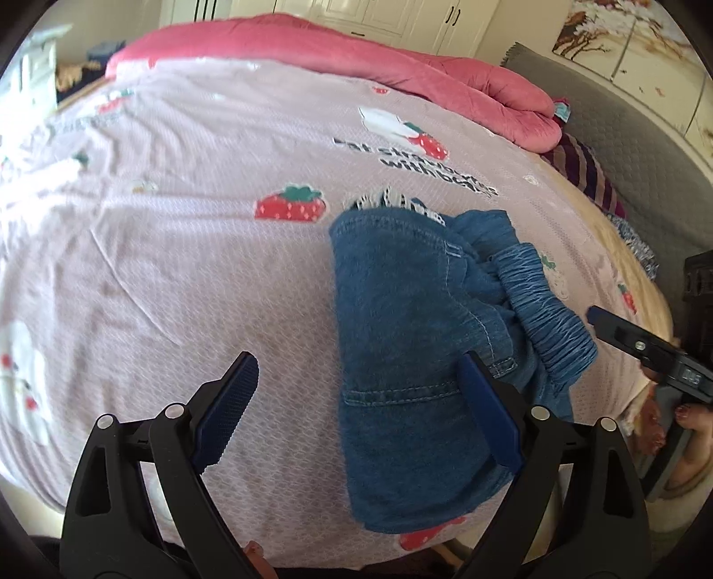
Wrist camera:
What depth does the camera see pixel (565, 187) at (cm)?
62.6

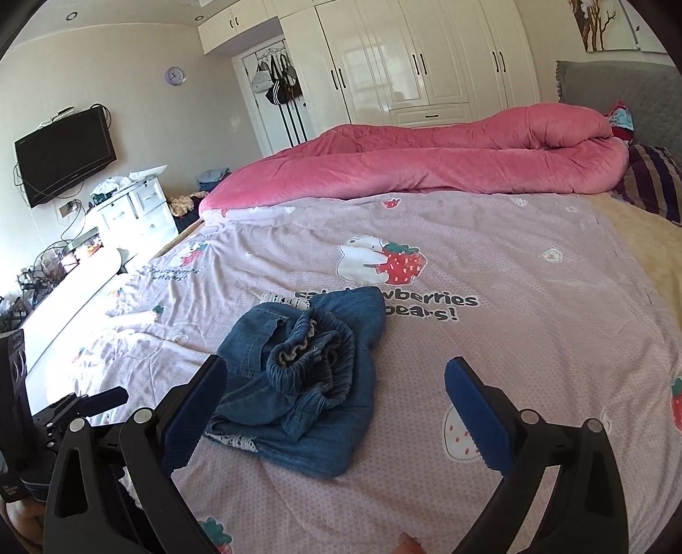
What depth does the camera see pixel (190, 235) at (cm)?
95.9

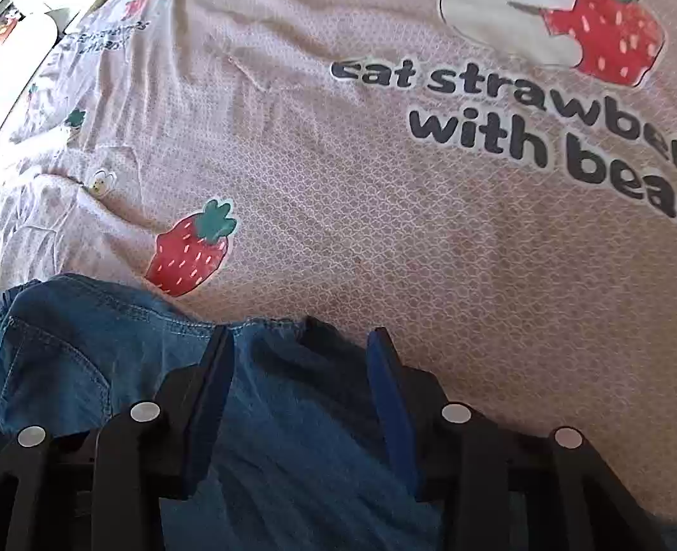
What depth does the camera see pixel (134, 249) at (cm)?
24.2

